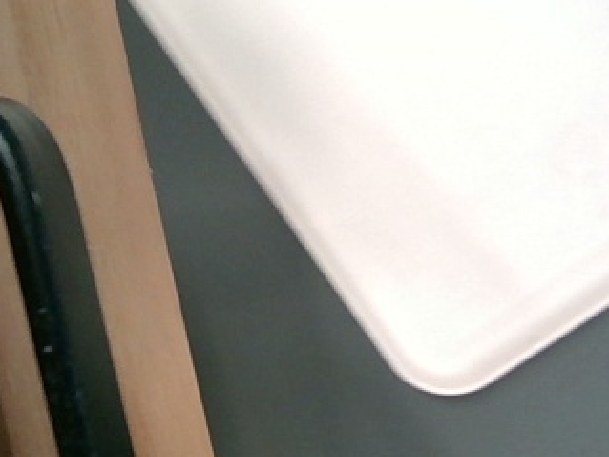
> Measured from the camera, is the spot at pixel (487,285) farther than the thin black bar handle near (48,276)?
Yes.
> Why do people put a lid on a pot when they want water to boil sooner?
The lid keeps heat and steam in, so the water heats up faster.
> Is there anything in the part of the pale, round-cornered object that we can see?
No, the part in view looks empty.
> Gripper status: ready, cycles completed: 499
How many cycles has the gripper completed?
The gripper has completed 499 cycles.
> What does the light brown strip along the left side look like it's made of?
Wood, or a wood-look material
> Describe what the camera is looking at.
A white, tray-like object with a raised rim and a rounded corner rests on a dark grey surface, running out of view at the top and right. On the left is a light brown, wood-look strip, with a shiny black bar with a curved end at the edge of the picture.
